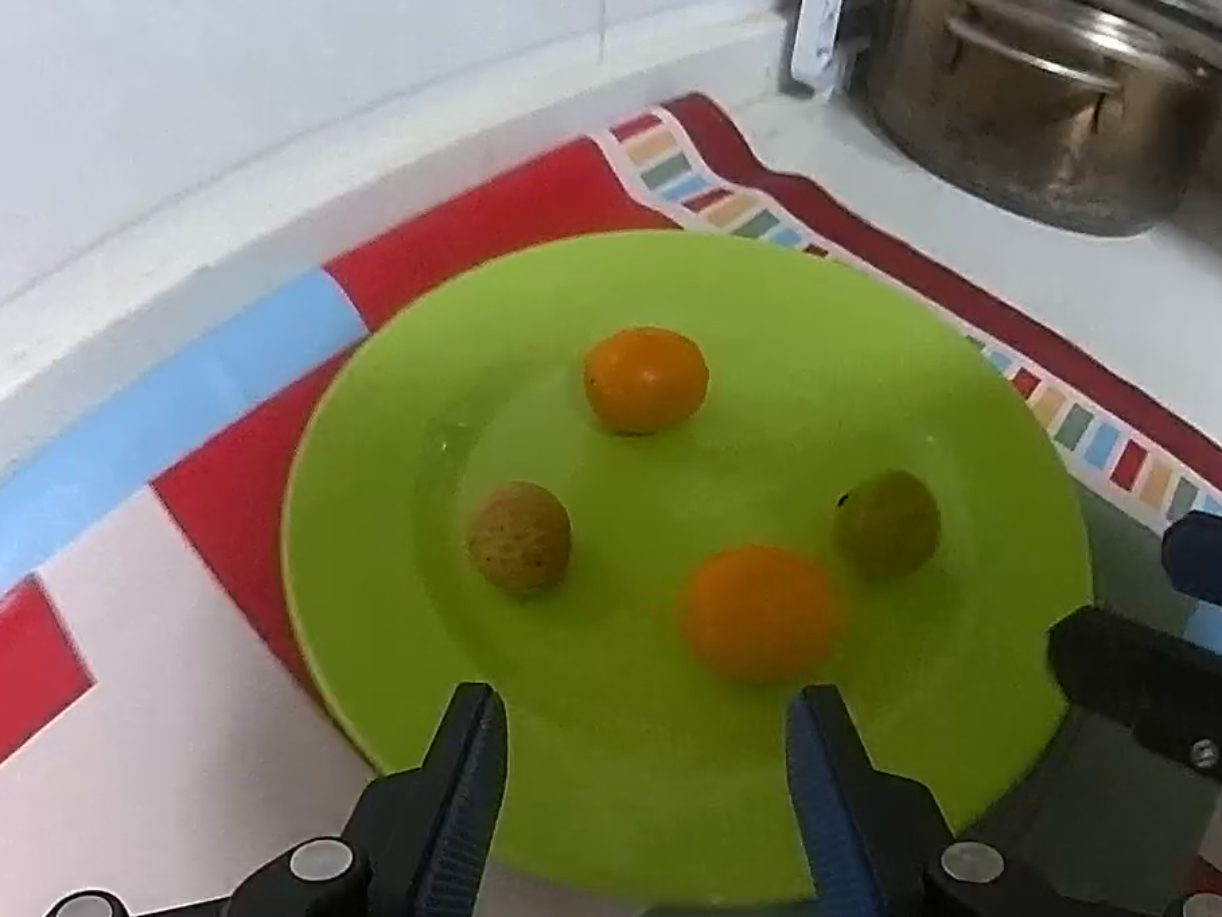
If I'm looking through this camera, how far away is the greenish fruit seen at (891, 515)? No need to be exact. 201 mm
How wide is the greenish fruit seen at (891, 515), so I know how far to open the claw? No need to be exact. 28 mm
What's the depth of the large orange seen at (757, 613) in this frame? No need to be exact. 171 mm
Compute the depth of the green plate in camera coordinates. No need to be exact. 174 mm
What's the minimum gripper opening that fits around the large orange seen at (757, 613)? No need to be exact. 35 mm
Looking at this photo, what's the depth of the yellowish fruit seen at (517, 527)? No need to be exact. 192 mm
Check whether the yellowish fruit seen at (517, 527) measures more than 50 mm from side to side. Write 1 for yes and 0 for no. 0
